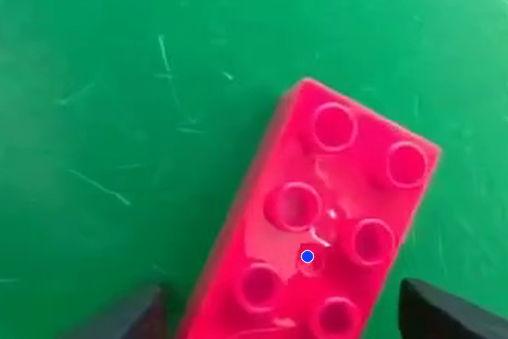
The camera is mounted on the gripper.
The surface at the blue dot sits 2.4 cm from the gripper's fingertips.
